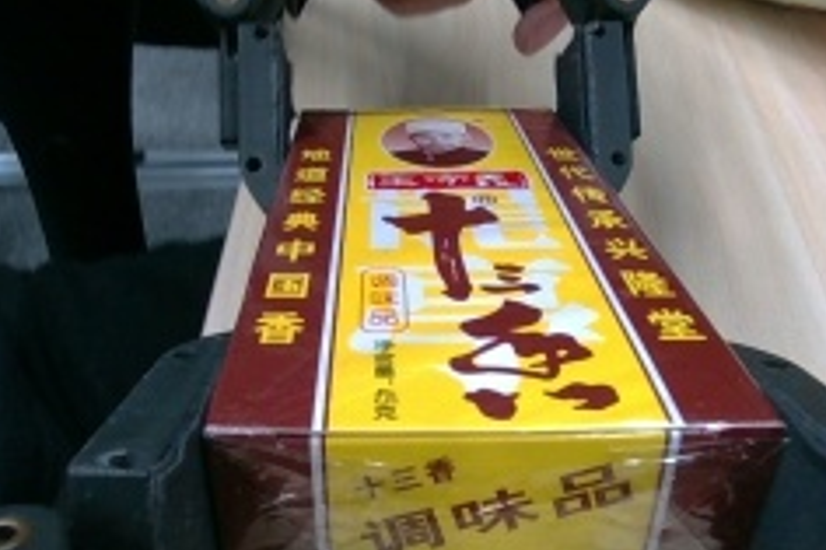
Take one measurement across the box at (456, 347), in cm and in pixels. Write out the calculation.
Actual span ≈ 5.5 cm
Endpoints: (227, 351), (724, 343)
Apparent span = √((724 - 227)² + (351 - 343)²) = 497 px
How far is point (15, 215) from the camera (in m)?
1.262
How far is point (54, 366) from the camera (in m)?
0.308
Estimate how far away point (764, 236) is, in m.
0.241
